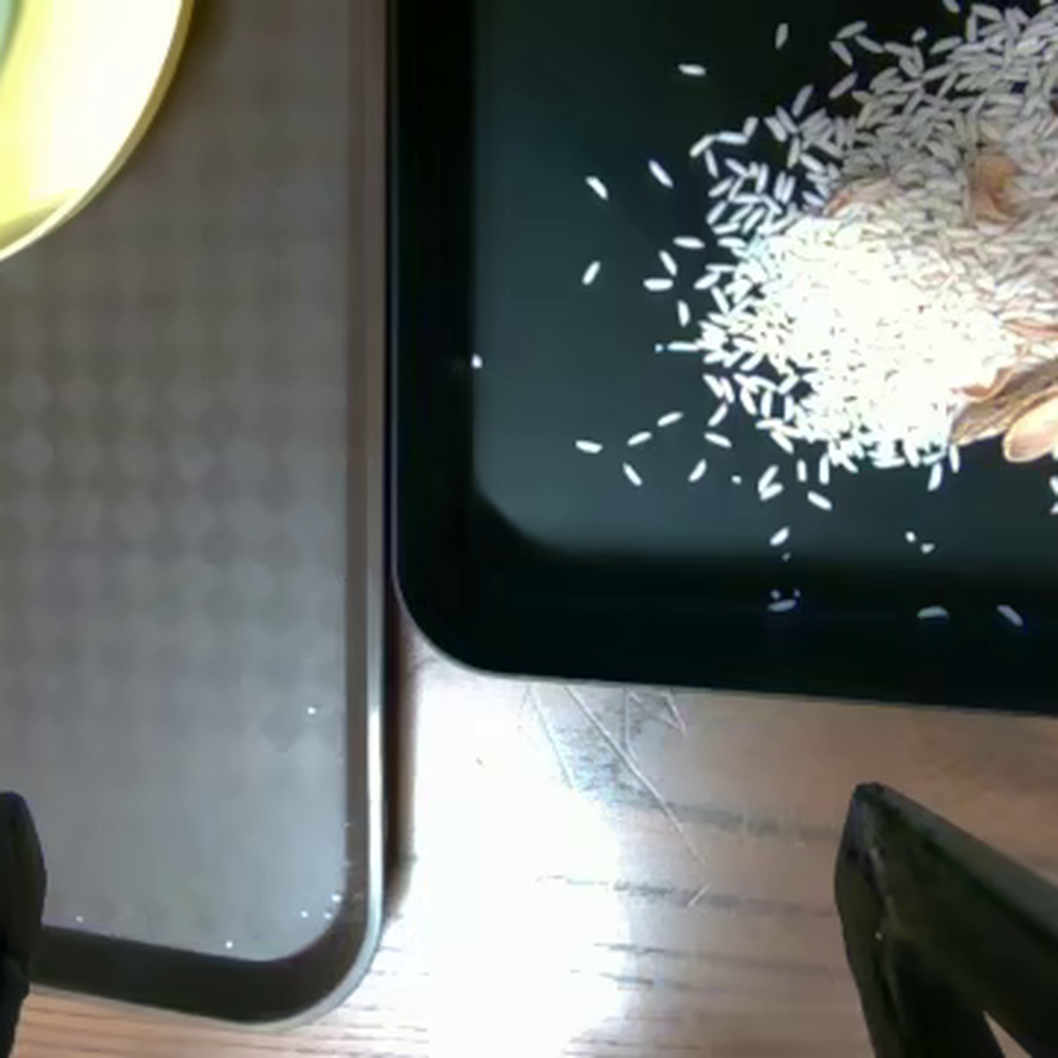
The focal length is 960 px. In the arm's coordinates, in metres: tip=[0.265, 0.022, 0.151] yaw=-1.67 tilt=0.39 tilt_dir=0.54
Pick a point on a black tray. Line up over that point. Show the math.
Black tray: at (583, 577)
Where the gripper would land: (572, 588)
Offset right in the picture ~ 0.003 m
Offset up in the picture ~ 0.003 m
Picture right, in the arm's axes = (cos(yaw), sin(yaw)) = (cos(-1.67), sin(-1.67)) = (-0.099, -0.995)
Picture up, in the arm's axes = (-sin(yaw), cos(yaw)) = (0.995, -0.099)
Move = offset right * picture right + offset up * picture up = 0.003 * (-0.099, -0.995) + 0.003 * (0.995, -0.099) = (0.003, -0.003) m
Goal = tip + move = (0.265, 0.022) + (0.003, -0.003) = (0.268, 0.019) m
Length of the move = sqrt(0.003**2 + (-0.003)**2) = 0.004 m
Lined up to begin with (within 0.02 m)? 0.004 < 0.02, so yes
